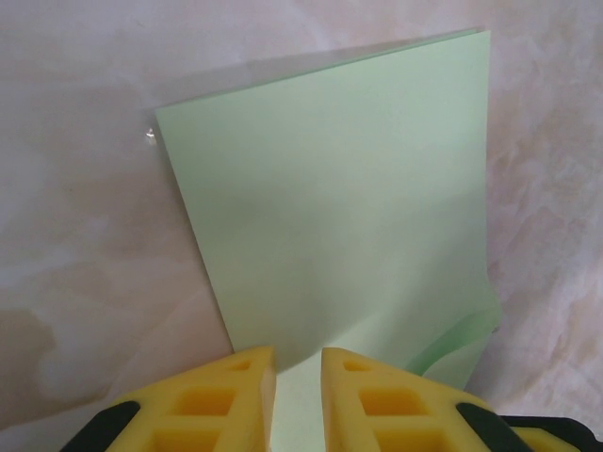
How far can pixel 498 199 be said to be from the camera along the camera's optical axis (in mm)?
130

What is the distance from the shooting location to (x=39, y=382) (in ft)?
0.223

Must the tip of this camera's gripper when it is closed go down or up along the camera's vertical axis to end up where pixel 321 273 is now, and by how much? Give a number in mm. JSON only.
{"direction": "up", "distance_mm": 23}

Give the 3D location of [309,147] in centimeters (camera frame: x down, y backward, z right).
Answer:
(-1.8, -8.4, 0.3)

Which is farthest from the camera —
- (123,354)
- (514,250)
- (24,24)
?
(514,250)

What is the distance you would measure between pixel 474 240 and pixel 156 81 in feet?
0.362

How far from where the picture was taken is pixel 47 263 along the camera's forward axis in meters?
0.064

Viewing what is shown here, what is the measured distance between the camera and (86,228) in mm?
66

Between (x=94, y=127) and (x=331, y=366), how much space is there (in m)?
0.064

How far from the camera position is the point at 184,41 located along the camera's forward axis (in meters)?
0.066

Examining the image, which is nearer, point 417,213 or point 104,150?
point 104,150

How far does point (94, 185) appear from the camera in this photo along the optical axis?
6.5cm

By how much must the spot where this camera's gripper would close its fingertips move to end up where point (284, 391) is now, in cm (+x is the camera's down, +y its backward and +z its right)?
(0.9, -0.5, -0.4)

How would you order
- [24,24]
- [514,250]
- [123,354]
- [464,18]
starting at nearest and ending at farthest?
[24,24] < [123,354] < [464,18] < [514,250]

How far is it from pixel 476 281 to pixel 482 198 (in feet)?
0.102

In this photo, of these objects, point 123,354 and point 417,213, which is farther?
point 417,213

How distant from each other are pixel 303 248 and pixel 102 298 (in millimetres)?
44

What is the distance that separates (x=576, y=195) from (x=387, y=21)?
0.130 metres

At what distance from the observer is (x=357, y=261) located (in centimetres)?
10.0

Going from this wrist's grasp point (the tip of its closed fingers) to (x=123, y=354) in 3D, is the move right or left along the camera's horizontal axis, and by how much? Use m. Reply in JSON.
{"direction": "left", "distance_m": 0.036}

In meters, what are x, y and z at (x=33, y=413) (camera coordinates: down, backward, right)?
(0.035, -0.069, -0.049)

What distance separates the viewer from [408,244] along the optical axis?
0.109 meters

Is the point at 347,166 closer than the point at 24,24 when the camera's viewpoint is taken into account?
No

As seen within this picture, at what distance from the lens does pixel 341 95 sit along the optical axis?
0.280ft

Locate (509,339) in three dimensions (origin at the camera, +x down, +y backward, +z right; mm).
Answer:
(48, -161, 94)

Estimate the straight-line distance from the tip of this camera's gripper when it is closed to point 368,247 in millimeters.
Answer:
36

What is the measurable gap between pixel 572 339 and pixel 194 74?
232mm
